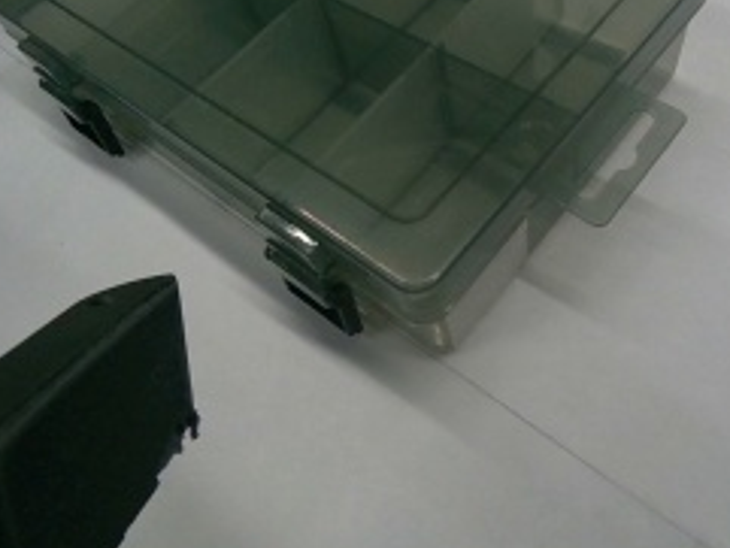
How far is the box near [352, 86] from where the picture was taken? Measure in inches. About 9.3 inches.
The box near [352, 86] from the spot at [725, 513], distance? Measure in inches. About 7.0 inches.
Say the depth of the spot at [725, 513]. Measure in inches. About 5.8 inches.
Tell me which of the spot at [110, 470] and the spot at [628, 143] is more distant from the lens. The spot at [628, 143].
